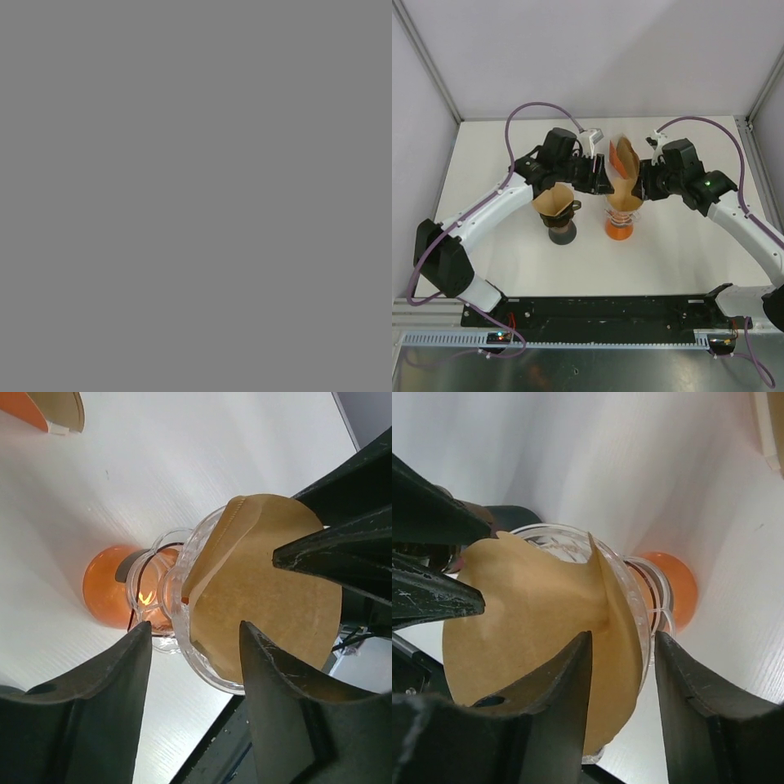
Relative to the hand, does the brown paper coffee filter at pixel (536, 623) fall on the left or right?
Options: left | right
left
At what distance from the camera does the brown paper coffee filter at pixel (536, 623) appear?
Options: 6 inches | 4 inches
6 inches
